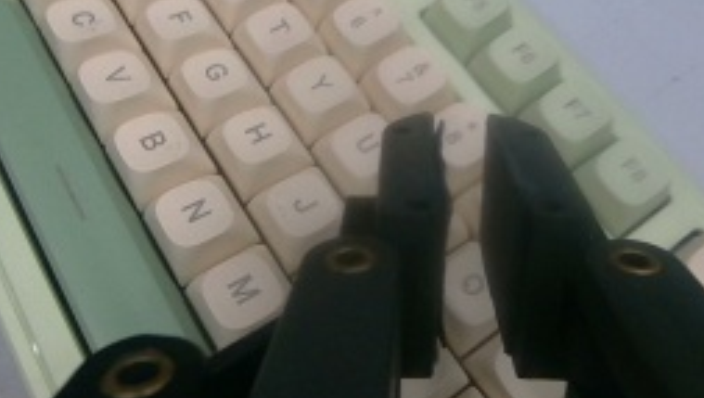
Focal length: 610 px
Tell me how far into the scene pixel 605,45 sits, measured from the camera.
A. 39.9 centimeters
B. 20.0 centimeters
B
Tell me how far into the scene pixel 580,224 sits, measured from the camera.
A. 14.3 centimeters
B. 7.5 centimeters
B
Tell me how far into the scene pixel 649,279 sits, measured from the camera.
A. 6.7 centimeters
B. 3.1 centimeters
A
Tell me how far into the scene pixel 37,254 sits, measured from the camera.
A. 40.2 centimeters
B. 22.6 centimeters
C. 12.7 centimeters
C
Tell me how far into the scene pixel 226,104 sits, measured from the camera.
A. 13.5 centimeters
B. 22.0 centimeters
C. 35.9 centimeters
A
